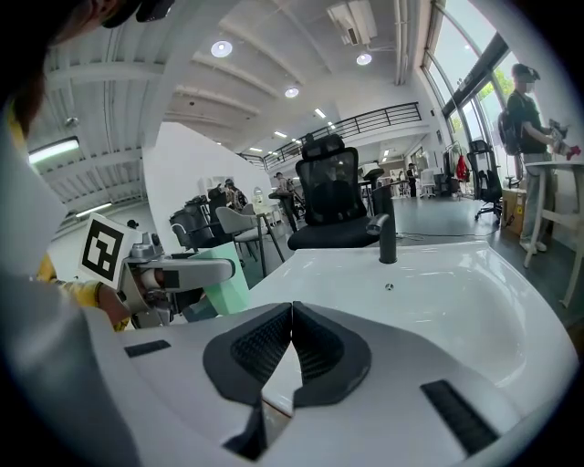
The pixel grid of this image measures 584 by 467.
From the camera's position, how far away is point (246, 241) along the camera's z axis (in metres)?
1.422

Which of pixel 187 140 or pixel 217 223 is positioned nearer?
pixel 217 223

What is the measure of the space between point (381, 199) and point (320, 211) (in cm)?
82.0

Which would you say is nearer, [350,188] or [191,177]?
[350,188]

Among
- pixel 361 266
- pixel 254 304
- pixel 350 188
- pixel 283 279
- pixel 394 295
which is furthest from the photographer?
pixel 350 188

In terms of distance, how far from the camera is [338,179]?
0.996 metres

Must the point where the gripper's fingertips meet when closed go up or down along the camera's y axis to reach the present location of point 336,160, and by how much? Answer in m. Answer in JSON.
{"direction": "up", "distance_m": 0.633}

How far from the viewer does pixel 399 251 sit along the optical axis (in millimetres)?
310

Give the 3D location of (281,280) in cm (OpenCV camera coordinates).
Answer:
(-3.0, 12.3, 34.9)

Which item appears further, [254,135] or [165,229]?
[254,135]

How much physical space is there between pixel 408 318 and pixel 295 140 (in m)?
7.503

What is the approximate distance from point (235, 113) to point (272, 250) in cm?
670.6

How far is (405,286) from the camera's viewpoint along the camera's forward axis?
8.10 inches

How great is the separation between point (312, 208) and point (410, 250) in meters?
0.850

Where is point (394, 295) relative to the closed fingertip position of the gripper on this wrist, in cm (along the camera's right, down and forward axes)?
(18.5, 5.7, 9.1)

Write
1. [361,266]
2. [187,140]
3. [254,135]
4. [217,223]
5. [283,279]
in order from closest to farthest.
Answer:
[361,266], [283,279], [217,223], [187,140], [254,135]

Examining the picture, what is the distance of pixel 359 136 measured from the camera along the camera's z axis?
165.17 inches

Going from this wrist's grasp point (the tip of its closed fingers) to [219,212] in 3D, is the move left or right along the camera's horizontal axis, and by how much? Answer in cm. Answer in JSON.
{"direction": "left", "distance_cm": 71.2}

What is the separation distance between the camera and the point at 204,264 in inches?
5.13

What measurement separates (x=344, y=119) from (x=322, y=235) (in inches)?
249.32

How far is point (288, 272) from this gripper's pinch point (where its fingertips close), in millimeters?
282

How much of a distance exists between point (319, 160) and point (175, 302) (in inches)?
46.76

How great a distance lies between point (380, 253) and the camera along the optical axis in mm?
300

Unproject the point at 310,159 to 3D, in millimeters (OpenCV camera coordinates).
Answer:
(146, -618, 1059)

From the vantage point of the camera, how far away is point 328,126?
4976 millimetres

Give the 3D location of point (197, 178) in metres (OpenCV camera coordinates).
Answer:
(-2.322, -1.343, 2.828)

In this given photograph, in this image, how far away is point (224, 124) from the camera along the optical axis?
5094 millimetres
